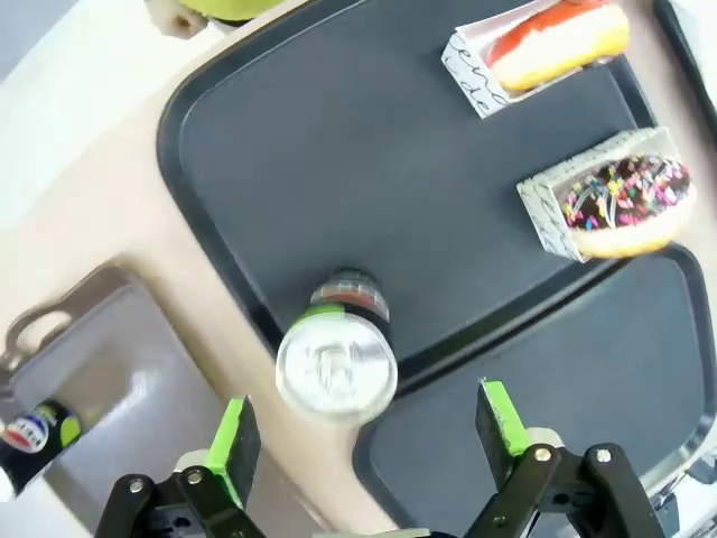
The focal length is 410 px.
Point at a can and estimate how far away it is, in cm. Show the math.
Position in the image: (337, 370)
Opposite edges: (296, 323), (397, 373)
Size in the image = sqrt((397 - 296)^2 + (373 - 323)^2) = 113 px
True size: about 4.7 cm
Distance from the camera = focal length * true size / size in the image = 410 * 4.7 / 113 = 17.1 cm
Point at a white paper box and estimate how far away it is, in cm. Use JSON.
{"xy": [539, 191], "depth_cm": 22.4}
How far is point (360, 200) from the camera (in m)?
0.265
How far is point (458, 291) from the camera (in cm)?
27.8
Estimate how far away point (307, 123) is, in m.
0.255
